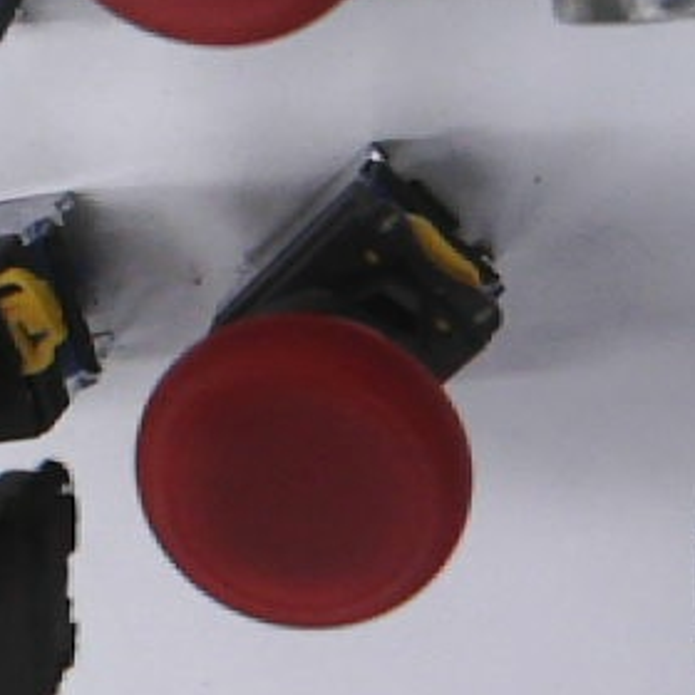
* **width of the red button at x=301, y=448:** 4 centimeters
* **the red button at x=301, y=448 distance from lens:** 13 centimeters
